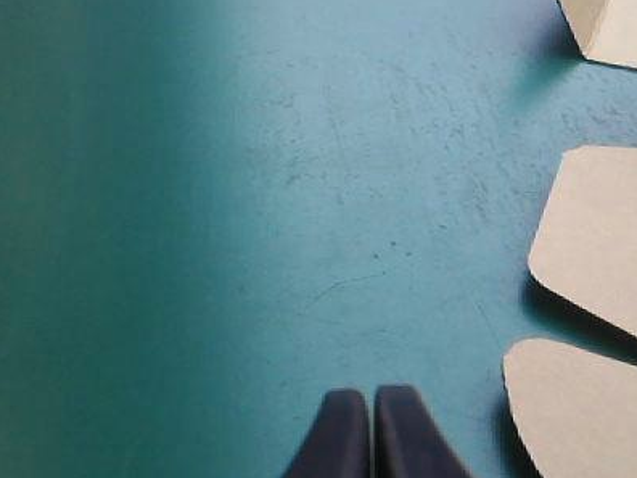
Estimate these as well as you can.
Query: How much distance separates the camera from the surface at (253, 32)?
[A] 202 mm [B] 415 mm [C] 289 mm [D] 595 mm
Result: D
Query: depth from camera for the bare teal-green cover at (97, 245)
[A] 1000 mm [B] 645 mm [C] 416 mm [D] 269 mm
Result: C
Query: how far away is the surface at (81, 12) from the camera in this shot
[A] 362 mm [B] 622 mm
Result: B
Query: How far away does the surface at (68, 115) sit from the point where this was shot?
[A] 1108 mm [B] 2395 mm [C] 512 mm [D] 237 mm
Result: C
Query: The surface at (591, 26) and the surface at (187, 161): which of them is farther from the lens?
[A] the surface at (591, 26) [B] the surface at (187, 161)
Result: A
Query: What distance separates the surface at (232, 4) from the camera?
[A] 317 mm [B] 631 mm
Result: B
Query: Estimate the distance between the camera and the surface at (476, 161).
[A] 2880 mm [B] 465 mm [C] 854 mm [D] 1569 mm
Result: B
